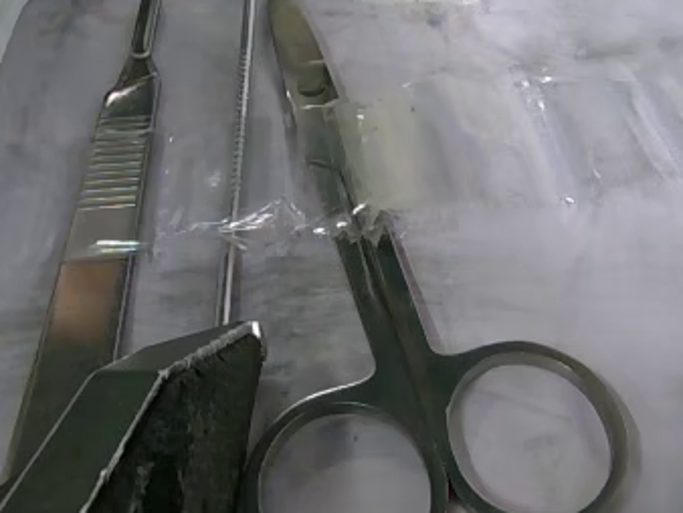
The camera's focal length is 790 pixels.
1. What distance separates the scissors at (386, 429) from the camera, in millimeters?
100 millimeters from the camera.
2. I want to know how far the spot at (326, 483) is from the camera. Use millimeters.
Its depth is about 96 millimeters.
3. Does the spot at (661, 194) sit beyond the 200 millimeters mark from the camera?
nope
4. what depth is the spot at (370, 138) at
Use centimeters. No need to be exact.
It's roughly 13 centimeters from the lens.
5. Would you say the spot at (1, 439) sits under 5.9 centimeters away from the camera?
nope
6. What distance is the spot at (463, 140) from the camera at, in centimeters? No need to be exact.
It's 13 centimeters away.
